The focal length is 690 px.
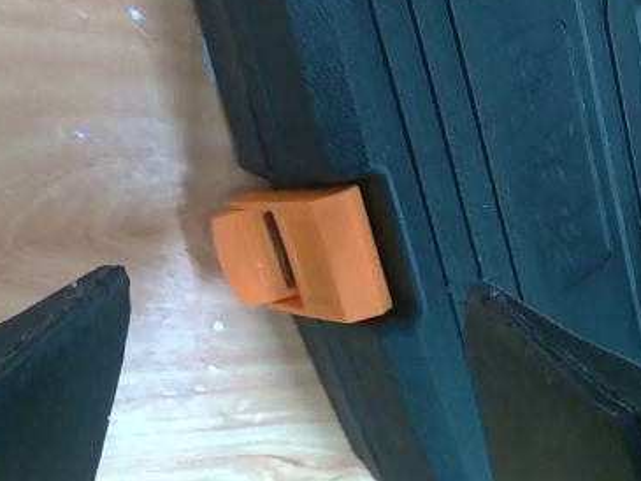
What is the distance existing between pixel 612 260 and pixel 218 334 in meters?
0.130

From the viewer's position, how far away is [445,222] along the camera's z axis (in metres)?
0.186

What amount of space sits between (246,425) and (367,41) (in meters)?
0.140

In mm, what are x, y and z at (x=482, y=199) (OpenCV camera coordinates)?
(45, -12, 192)

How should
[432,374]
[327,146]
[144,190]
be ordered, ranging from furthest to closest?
[144,190] → [432,374] → [327,146]

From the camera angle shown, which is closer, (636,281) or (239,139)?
(239,139)

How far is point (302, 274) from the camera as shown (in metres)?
0.191

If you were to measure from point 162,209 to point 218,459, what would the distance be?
0.088 m

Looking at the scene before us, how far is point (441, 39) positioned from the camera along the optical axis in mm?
178

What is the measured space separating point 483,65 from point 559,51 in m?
0.030

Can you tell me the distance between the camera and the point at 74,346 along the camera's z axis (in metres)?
0.118

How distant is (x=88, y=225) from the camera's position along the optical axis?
20.4 centimetres

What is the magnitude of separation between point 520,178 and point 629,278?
0.062m

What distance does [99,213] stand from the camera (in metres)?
0.205

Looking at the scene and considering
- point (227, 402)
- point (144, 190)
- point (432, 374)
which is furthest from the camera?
point (227, 402)

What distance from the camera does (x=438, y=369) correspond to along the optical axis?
19.1 centimetres

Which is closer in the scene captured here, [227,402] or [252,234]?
[252,234]

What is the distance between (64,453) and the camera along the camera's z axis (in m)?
0.114

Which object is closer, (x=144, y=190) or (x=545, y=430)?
(x=545, y=430)

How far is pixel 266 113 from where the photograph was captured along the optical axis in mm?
181

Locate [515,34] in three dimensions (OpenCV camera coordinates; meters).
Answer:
(0.054, -0.058, 0.190)

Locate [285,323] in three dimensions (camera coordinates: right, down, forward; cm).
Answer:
(-1.3, 2.9, 24.3)

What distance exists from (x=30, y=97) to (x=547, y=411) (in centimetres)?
15.9
